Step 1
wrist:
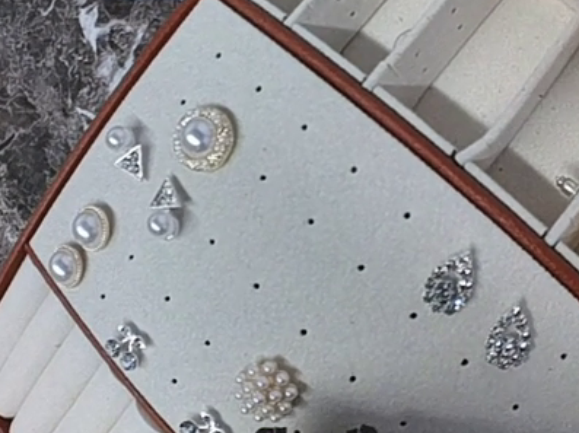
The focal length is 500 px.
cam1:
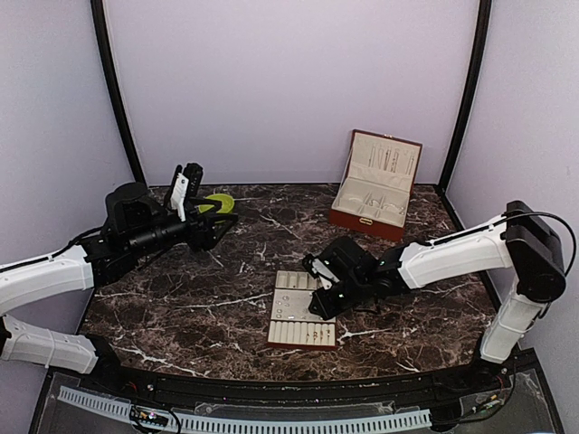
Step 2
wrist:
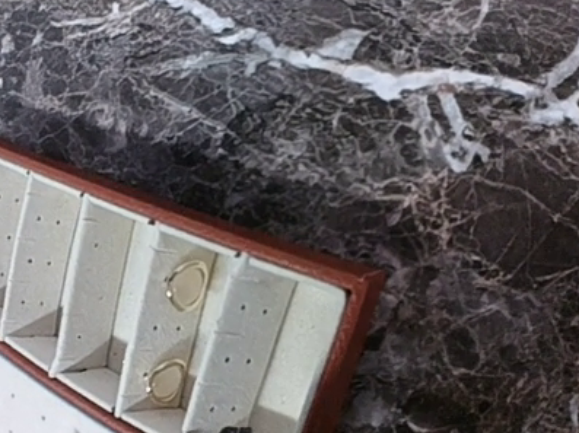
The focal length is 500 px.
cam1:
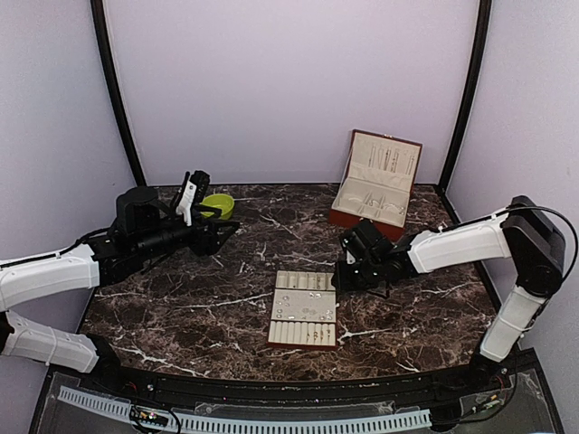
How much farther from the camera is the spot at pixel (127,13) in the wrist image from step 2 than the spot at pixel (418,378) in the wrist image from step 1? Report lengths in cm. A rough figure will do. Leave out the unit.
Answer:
6
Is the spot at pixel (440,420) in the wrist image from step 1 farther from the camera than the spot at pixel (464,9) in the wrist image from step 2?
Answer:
no
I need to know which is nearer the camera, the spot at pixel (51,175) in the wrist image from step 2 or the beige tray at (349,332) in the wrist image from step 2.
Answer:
beige tray at (349,332) in the wrist image from step 2
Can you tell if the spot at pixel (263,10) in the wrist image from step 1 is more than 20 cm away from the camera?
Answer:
no
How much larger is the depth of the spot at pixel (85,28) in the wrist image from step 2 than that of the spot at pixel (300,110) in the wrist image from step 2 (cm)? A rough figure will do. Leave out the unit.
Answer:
3
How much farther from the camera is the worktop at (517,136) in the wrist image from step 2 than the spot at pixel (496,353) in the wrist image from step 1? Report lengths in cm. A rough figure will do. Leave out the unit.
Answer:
2
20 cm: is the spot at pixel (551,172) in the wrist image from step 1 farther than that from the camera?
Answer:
no
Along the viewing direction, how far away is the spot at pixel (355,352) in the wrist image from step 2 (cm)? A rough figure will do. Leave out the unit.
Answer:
11
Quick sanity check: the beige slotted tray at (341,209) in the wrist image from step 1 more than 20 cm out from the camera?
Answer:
no
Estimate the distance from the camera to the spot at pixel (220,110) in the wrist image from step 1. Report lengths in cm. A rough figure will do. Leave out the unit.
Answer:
11
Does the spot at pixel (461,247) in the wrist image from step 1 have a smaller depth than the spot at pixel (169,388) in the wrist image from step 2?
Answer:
yes
